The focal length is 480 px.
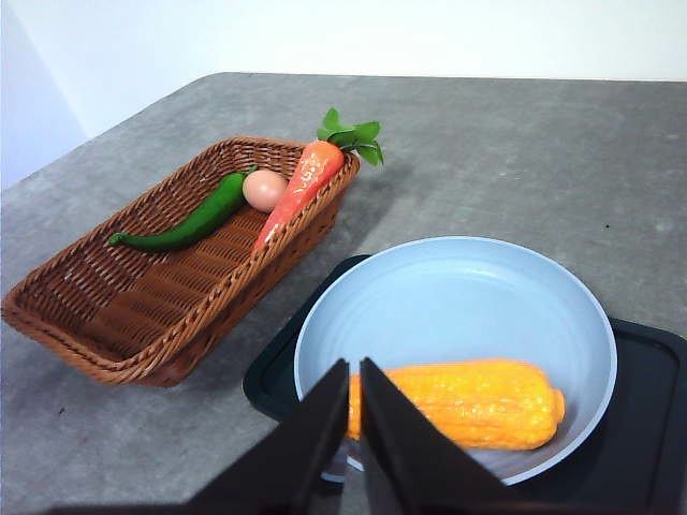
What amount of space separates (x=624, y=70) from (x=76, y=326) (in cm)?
65.8

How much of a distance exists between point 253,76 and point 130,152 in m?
0.289

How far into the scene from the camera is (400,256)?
1.257 feet

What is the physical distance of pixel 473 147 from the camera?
0.546 meters

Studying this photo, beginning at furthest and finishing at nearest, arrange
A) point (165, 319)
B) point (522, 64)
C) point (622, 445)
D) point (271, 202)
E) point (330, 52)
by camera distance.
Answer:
1. point (330, 52)
2. point (522, 64)
3. point (271, 202)
4. point (165, 319)
5. point (622, 445)

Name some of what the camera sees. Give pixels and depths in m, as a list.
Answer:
- plate (462, 302): 0.360 m
- pepper (188, 220): 0.472 m
- corn (462, 402): 0.254 m
- basket (162, 291): 0.443 m

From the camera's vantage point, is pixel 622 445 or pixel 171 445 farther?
pixel 171 445

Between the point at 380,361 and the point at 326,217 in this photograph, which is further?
the point at 326,217

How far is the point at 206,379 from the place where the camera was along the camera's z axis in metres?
0.366

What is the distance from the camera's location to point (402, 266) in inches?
15.07

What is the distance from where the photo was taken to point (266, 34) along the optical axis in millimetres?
838

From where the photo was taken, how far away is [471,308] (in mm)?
353

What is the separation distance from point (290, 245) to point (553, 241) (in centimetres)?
21.9

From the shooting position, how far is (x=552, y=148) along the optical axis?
1.675 feet

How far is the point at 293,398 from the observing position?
0.334m

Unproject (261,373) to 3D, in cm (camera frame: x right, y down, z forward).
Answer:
(-6.6, 8.6, 35.1)

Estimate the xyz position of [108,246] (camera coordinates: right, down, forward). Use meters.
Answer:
(-0.221, -0.009, 0.442)

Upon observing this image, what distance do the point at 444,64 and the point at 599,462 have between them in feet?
1.952
